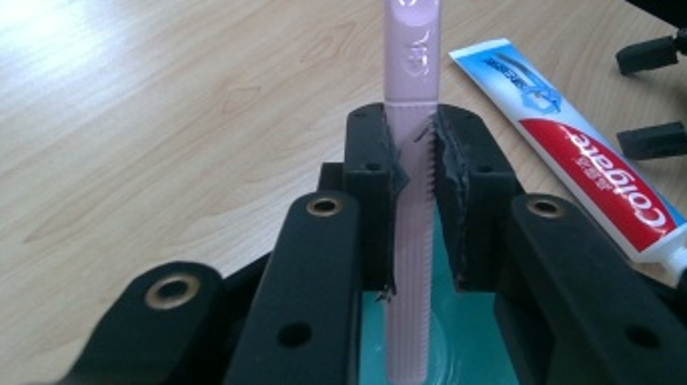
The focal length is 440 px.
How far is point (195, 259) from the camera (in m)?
0.232
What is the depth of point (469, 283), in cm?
8.7
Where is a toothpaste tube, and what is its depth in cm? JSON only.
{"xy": [643, 223], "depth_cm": 24.6}
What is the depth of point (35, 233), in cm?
22.8
